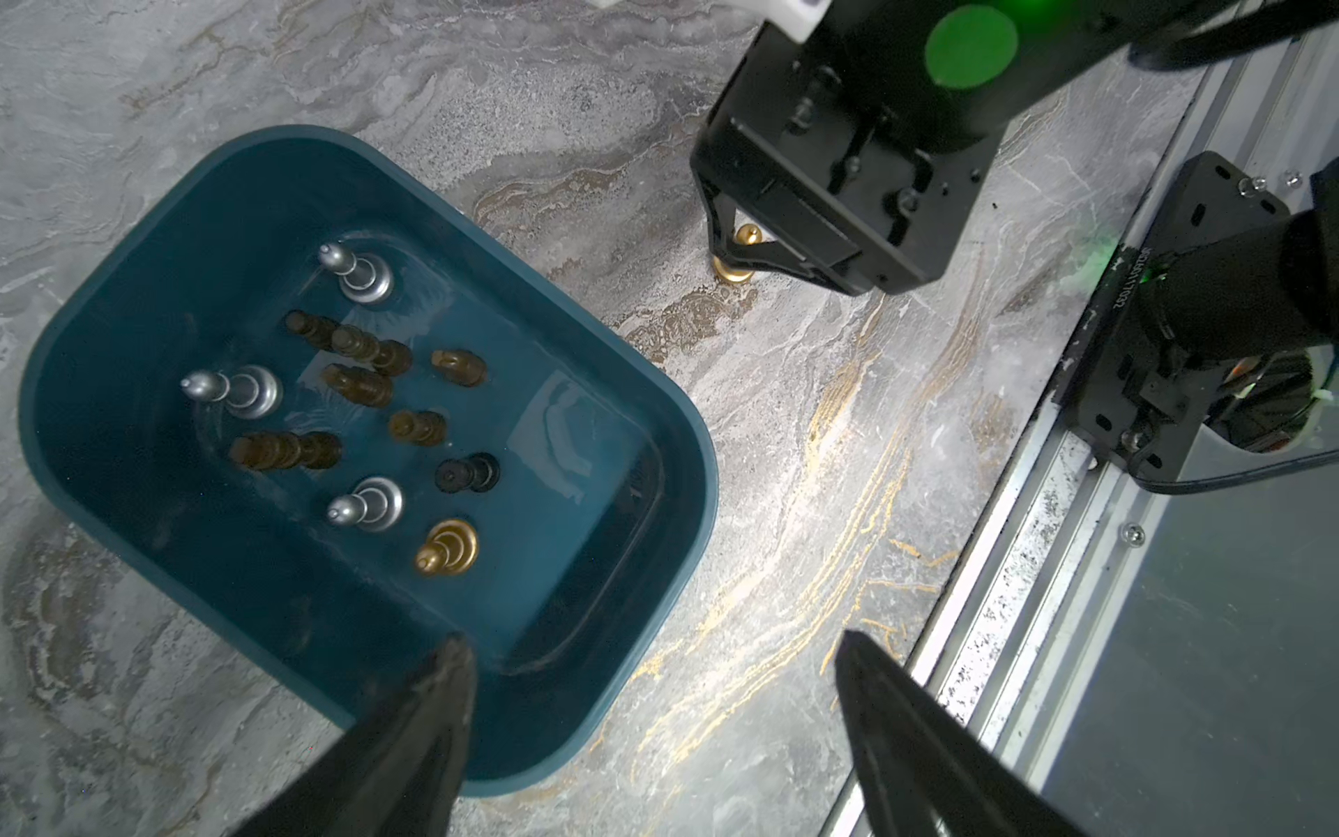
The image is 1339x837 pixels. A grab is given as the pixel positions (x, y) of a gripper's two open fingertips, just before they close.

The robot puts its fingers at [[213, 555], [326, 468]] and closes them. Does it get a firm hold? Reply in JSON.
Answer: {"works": false, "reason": "blocked"}

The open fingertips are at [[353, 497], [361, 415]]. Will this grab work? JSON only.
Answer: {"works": false, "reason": "misses"}

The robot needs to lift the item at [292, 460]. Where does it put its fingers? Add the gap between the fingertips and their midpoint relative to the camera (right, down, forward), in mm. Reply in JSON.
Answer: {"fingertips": [[294, 492], [306, 411]], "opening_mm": 34, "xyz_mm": [-160, 23, 209]}

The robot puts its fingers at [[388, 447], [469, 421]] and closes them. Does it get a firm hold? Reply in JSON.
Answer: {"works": true}

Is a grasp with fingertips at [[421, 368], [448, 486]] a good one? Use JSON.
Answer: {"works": false, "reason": "blocked"}

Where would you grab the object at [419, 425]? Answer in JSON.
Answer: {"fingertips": [[411, 406], [445, 453]]}

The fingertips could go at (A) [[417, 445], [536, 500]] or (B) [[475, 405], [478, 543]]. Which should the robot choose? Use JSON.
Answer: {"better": "B", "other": "blocked"}

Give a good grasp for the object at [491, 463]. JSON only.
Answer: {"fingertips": [[473, 429], [478, 518]]}

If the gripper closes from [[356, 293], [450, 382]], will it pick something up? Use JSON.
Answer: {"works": false, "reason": "slips"}

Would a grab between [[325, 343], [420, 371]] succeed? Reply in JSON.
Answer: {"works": true}

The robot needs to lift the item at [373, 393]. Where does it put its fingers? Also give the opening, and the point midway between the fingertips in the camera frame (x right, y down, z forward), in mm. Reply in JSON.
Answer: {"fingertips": [[318, 389], [421, 349]], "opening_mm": 49, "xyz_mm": [-136, -12, 221]}

